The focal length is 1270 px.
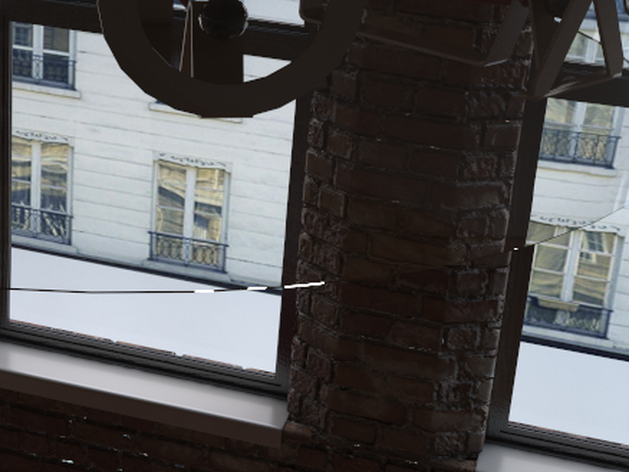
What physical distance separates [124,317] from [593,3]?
10.5 feet

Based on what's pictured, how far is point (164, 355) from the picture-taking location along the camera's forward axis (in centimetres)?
367

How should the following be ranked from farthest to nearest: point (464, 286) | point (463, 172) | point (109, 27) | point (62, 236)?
point (464, 286) → point (463, 172) → point (62, 236) → point (109, 27)

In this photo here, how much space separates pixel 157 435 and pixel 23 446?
1.40 feet

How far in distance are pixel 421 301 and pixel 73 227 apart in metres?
2.77

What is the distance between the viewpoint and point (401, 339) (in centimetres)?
329

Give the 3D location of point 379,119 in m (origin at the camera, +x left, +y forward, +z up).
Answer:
(-0.03, 0.51, 0.05)

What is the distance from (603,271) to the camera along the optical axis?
3280 mm

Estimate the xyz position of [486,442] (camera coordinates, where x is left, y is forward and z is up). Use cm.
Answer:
(-46, 351, -55)

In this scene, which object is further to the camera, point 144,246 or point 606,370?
point 606,370

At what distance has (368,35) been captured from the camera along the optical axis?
490 millimetres

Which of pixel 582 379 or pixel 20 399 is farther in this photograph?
pixel 20 399

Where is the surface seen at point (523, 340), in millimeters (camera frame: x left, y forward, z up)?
(-544, 3401, -270)

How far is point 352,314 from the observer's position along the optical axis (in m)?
3.29

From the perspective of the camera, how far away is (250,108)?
487 mm

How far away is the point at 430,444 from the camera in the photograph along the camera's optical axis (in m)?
3.40

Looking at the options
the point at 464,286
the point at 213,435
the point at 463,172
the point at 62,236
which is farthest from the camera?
the point at 213,435

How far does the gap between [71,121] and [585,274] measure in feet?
9.60

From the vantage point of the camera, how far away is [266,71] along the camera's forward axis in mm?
482

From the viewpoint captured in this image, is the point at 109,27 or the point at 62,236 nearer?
the point at 109,27

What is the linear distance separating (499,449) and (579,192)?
9.68ft

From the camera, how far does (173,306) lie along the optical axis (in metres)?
3.61

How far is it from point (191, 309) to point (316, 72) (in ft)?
10.3
